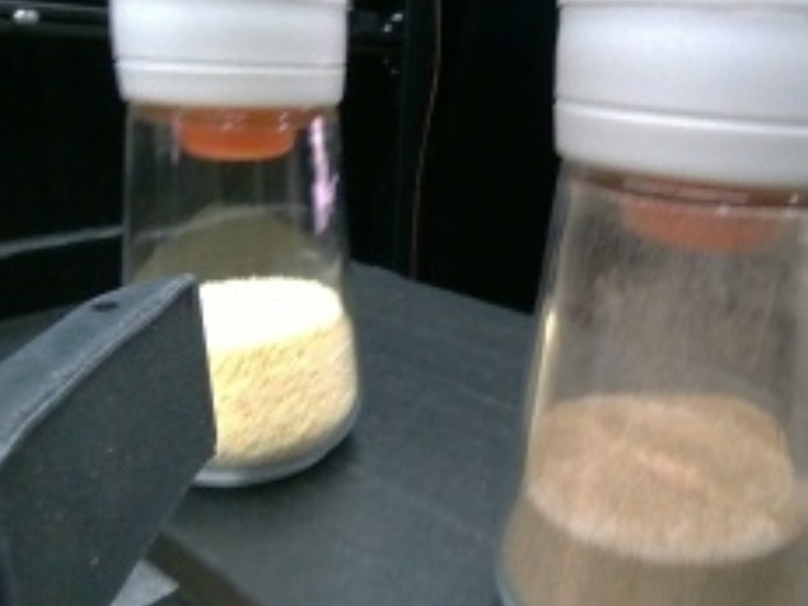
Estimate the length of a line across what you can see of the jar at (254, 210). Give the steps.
Actual size: about 5.1 cm
Opposite edges: (128, 215), (342, 208)
Size in the image = sqrt((342 - 128)^2 + (215 - 208)^2) = 214 px
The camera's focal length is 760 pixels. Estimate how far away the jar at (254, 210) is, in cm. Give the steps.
Distance = focal length * actual size / size in the image = 760 * 5.1 / 214 = 18.1 cm
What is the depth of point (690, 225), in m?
0.114
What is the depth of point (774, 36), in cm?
10.7
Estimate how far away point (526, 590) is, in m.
0.140
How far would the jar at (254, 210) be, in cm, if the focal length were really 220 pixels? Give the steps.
Distance = focal length * actual size / size in the image = 220 * 5.1 / 214 = 5.2 cm
